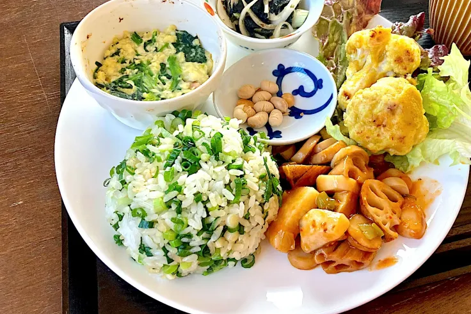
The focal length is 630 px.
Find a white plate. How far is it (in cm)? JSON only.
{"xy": [231, 284], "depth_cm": 35.2}
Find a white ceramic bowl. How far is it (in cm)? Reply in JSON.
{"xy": [144, 21], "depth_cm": 41.9}
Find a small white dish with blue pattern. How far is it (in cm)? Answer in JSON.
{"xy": [288, 80], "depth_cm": 44.1}
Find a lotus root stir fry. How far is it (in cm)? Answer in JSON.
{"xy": [342, 206], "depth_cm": 36.6}
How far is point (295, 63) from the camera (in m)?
0.440
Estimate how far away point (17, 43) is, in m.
0.472
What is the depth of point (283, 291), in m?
0.351
